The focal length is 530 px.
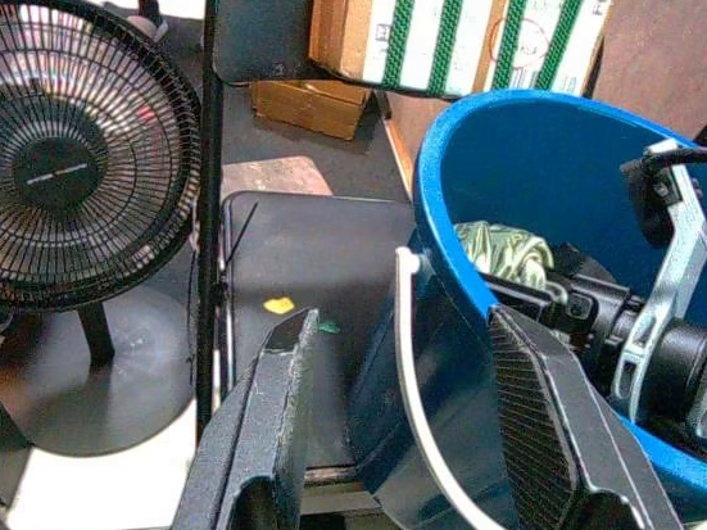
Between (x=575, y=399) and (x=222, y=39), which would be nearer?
(x=575, y=399)

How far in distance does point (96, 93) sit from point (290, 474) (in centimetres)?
54.2

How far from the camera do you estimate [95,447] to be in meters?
0.759

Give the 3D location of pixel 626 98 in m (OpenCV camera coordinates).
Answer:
(0.360, -0.220, 0.690)

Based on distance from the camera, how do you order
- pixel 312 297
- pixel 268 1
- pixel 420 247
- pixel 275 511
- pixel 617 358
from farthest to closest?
pixel 312 297
pixel 268 1
pixel 420 247
pixel 617 358
pixel 275 511

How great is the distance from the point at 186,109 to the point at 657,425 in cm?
50.7

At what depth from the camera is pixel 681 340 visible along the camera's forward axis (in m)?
0.245

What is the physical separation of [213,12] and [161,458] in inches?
25.54

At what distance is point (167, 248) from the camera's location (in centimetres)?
61.7

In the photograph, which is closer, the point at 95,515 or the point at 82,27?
the point at 82,27

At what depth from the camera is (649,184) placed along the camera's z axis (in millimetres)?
260

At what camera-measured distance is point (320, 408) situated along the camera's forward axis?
1.692 ft

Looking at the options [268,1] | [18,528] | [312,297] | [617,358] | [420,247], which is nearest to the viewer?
[617,358]

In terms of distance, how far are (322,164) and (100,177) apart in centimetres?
73.5

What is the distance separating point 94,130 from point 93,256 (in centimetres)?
14.2

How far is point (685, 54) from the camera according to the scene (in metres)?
0.615

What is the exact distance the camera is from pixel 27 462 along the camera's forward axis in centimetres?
74.3

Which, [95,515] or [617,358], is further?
[95,515]

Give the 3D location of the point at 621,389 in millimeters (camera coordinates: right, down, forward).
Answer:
(131, 61, 258)

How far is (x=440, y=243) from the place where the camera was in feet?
0.891

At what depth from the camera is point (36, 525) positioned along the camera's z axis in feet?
2.367

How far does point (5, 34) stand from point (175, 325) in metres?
0.535

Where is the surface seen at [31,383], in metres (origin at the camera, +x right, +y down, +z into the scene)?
(-0.495, 0.181, 0.784)
